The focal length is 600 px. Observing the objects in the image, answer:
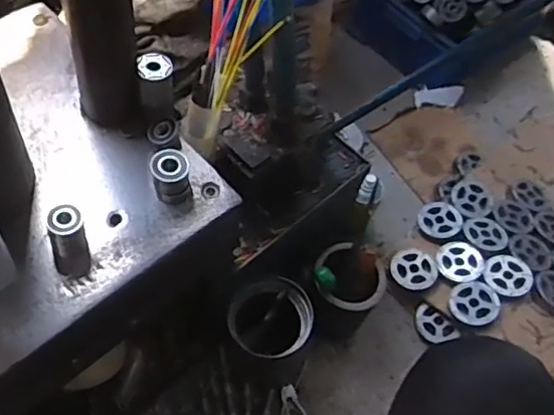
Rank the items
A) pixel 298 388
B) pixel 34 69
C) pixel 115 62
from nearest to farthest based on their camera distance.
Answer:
pixel 115 62 → pixel 34 69 → pixel 298 388

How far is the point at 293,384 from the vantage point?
965mm

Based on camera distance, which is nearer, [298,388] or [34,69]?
[34,69]

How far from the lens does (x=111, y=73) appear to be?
0.60 metres

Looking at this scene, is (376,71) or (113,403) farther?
(376,71)

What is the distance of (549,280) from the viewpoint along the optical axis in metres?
1.05

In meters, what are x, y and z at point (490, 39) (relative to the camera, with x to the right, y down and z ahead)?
(0.458, -0.362, 1.365)

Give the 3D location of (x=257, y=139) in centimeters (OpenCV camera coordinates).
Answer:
(-2.6, -8.7, 77.7)

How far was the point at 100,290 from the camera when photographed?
21.59 inches

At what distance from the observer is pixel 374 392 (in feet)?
3.29

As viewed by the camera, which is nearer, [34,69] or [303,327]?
[34,69]

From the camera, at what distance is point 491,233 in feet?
3.63

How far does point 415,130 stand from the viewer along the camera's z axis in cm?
129.9

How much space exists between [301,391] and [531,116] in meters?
0.74

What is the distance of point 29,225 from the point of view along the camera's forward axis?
569 millimetres

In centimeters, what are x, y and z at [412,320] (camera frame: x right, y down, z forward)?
(23.3, 19.8, 105.7)

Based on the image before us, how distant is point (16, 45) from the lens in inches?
27.55

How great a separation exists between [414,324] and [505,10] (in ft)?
2.11

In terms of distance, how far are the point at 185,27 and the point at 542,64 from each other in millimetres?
980

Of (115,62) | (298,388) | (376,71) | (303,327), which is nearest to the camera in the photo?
(115,62)

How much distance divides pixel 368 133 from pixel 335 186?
44.1cm

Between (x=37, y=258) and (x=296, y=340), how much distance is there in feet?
1.32

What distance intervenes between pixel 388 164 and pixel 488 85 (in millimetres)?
349
